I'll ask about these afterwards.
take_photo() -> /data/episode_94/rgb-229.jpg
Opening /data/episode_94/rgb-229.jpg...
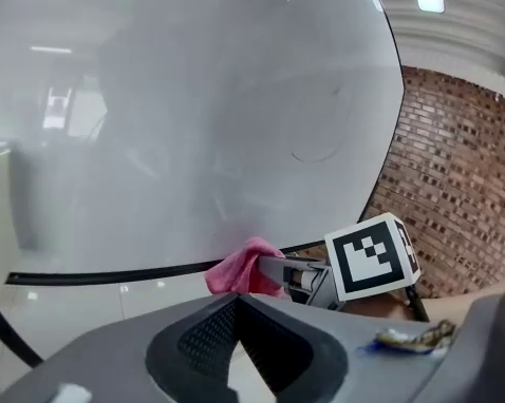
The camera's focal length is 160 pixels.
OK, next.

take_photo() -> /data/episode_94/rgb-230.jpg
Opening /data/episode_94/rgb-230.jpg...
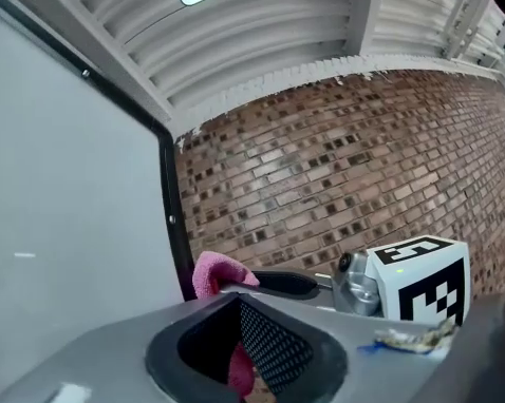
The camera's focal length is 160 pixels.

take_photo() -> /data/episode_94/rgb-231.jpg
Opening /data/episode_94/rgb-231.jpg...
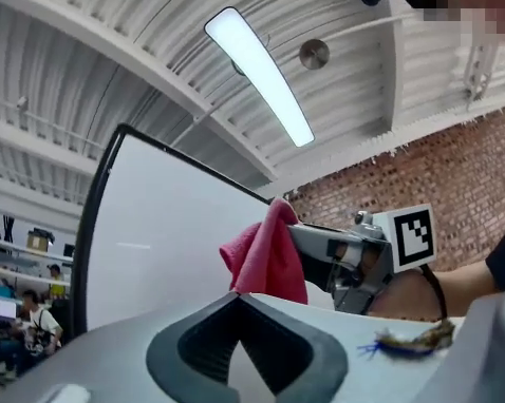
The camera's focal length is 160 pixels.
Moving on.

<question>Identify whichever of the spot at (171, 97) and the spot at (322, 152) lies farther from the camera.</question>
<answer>The spot at (322, 152), by depth.</answer>
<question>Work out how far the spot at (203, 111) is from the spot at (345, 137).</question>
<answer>About 67.7 inches.</answer>
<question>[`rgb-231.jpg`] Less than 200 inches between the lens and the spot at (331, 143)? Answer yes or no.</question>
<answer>yes</answer>
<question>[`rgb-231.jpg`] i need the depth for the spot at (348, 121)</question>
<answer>I'd estimate 64.5 inches.</answer>
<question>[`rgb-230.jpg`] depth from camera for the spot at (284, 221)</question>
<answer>Estimated at 27.8 inches.</answer>
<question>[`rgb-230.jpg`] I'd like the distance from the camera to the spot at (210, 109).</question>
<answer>The spot at (210, 109) sits about 40.2 inches away.</answer>
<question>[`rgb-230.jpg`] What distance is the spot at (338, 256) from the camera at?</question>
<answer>It's about 24.1 inches away.</answer>
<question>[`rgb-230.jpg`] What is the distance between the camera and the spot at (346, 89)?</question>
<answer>The spot at (346, 89) sits about 32.8 inches away.</answer>
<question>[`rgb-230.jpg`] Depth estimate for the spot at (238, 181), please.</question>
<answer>Estimated at 31.9 inches.</answer>
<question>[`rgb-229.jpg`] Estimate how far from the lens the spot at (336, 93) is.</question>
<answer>It's 10.8 inches away.</answer>
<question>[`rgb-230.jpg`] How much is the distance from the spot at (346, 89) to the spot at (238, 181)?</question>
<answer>Around 36.2 inches, point to point.</answer>
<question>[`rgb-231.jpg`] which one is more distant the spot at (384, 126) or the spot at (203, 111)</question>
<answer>The spot at (384, 126) sits farther back.</answer>
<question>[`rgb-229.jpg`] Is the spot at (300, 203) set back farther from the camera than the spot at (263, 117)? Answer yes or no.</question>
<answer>yes</answer>
